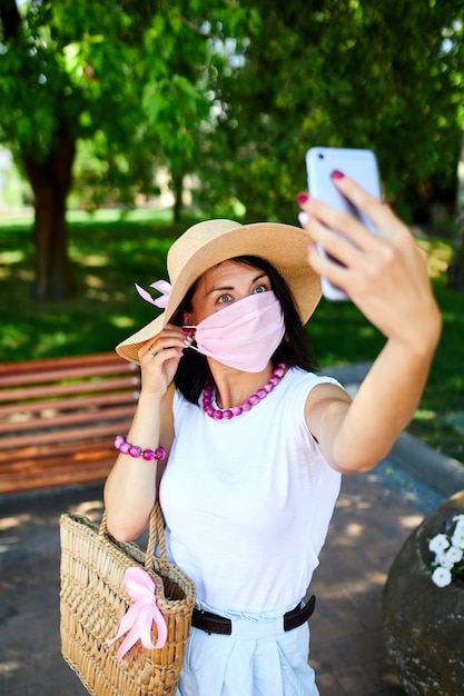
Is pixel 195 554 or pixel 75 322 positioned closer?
pixel 195 554

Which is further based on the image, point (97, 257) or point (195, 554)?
point (97, 257)

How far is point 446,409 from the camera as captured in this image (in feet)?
21.2

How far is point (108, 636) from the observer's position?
1725 mm

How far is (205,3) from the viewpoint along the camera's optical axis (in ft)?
15.5

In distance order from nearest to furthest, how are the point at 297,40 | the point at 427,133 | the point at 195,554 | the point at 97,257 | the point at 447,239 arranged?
the point at 195,554 < the point at 297,40 < the point at 427,133 < the point at 97,257 < the point at 447,239

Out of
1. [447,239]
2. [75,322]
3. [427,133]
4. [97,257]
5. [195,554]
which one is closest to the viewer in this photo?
[195,554]

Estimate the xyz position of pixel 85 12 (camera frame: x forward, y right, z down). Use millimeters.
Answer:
(4566, -1017, -2322)

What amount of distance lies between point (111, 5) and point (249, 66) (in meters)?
1.81

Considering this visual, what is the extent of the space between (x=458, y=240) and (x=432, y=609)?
6819 mm

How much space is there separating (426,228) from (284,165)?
1435cm

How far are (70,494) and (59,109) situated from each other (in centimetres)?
526

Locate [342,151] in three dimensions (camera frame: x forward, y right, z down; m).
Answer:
(1.03, 0.17, -0.31)

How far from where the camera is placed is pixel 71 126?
356 inches

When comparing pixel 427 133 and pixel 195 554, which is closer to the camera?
pixel 195 554

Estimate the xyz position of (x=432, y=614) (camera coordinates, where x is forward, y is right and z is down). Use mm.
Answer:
(2662, 808, 1075)

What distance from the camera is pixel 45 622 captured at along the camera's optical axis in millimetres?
3578

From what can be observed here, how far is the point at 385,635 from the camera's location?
2918mm

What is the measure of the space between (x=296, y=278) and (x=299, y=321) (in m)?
0.13

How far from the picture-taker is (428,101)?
7.43 metres

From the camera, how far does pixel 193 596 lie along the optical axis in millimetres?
1589

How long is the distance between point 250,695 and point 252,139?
5.35m

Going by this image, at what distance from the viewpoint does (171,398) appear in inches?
77.4
